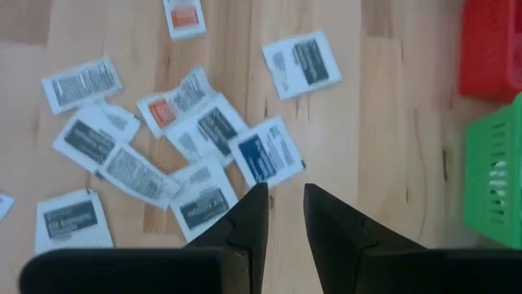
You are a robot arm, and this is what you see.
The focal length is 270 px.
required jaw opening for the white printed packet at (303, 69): 5.6 centimeters
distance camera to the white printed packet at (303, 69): 22.8 centimeters
